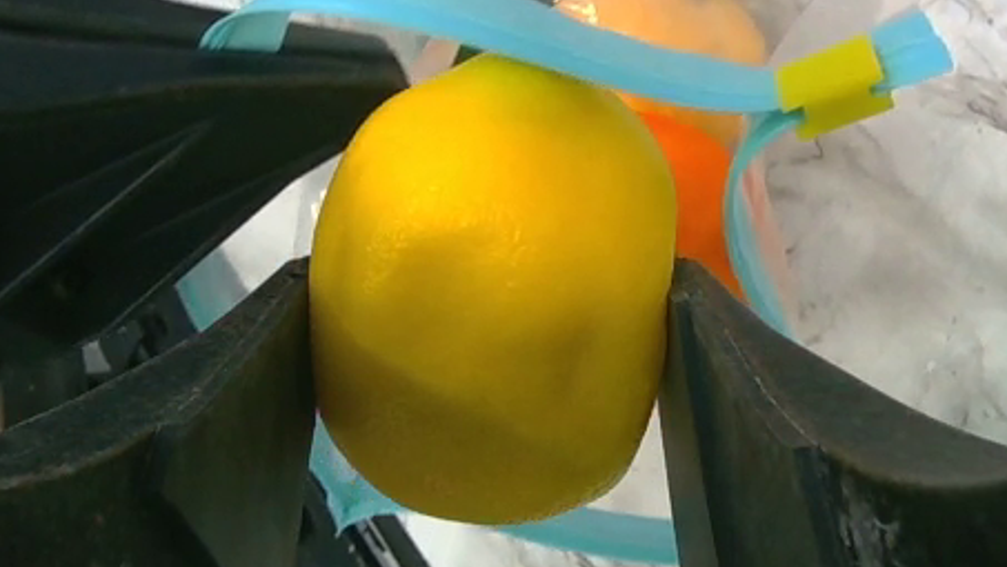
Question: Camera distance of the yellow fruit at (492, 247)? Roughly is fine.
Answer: 116 millimeters

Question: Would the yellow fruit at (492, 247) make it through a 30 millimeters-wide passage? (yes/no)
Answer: no

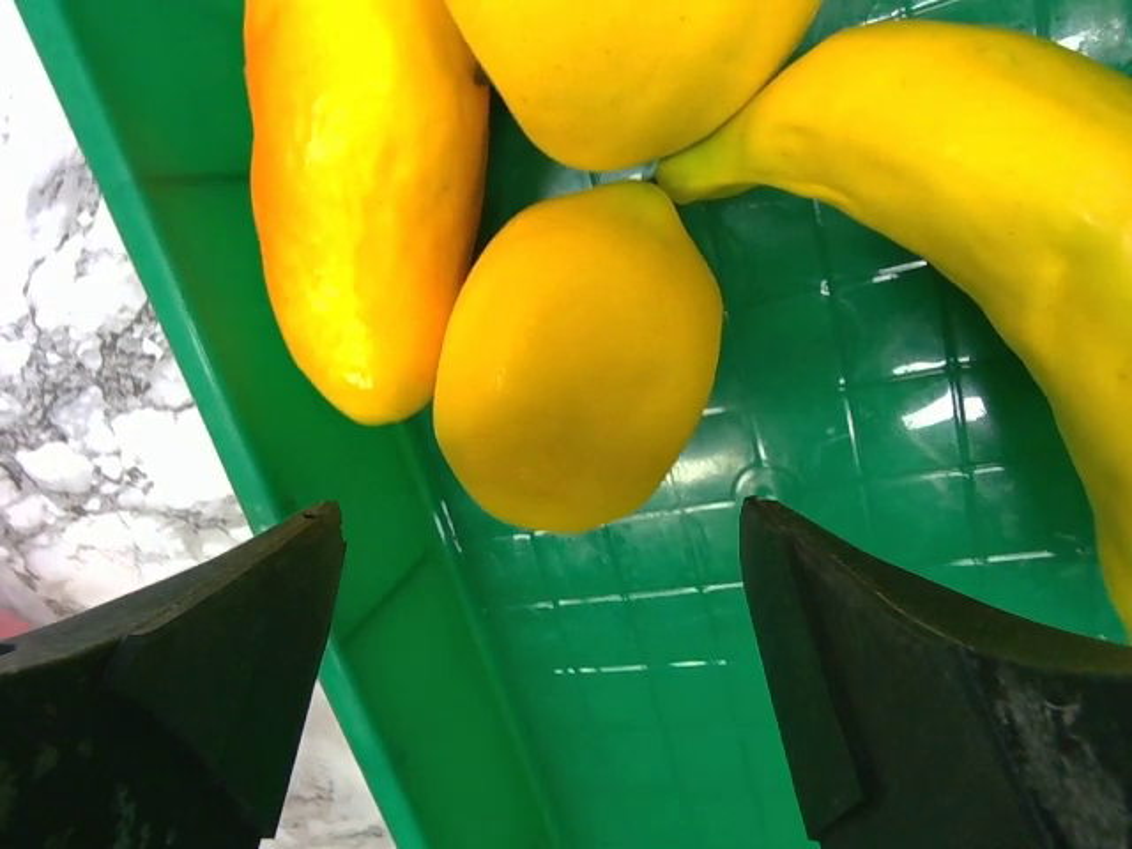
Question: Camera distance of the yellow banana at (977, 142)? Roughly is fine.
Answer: 103 millimeters

